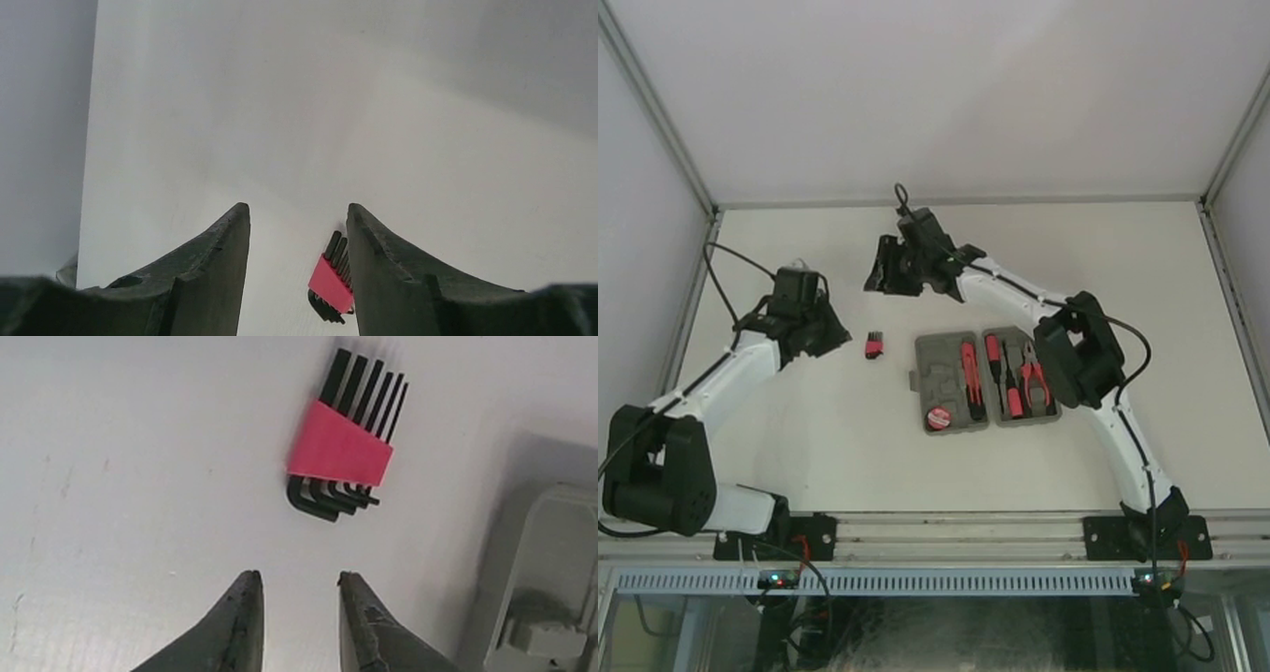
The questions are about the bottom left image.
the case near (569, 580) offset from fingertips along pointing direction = 8.4 cm
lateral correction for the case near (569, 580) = Right
